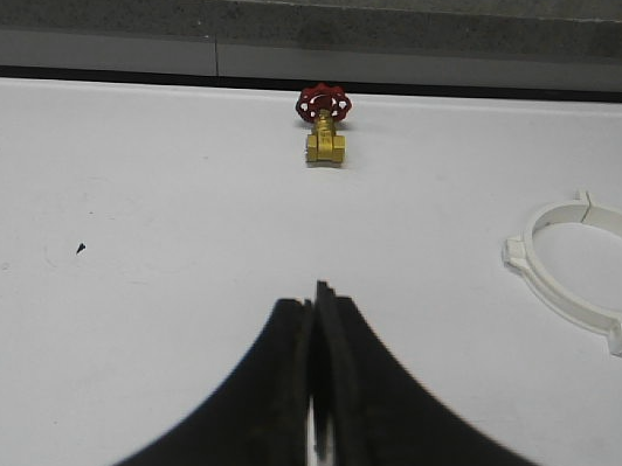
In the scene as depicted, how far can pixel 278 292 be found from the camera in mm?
412

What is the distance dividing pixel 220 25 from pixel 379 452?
1.731ft

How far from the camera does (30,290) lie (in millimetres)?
400

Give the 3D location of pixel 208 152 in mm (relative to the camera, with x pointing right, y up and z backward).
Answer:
(-92, 73, -514)

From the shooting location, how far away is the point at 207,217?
1.502 ft

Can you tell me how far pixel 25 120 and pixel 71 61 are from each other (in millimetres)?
83

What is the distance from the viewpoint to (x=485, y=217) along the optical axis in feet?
1.57

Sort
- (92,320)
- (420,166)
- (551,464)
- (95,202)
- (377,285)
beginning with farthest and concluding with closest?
(420,166) > (95,202) > (377,285) > (92,320) > (551,464)

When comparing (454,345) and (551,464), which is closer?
(551,464)

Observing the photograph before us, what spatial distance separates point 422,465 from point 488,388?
328 mm

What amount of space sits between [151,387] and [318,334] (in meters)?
0.27

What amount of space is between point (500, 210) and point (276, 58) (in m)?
0.26

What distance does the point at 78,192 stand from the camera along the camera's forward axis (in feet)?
1.54

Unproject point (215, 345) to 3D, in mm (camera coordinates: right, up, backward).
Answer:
(-62, -73, -379)

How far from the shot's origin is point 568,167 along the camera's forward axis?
1.737ft

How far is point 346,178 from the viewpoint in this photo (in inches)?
19.76

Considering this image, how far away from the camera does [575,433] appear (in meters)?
0.35

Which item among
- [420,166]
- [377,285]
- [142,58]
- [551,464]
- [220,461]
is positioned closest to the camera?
[220,461]

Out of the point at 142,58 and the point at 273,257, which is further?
the point at 142,58

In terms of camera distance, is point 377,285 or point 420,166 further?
point 420,166

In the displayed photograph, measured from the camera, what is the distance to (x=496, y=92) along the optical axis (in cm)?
60.4

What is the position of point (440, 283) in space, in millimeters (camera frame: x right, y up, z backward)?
(96, -37, -427)

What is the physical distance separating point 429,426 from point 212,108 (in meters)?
0.52
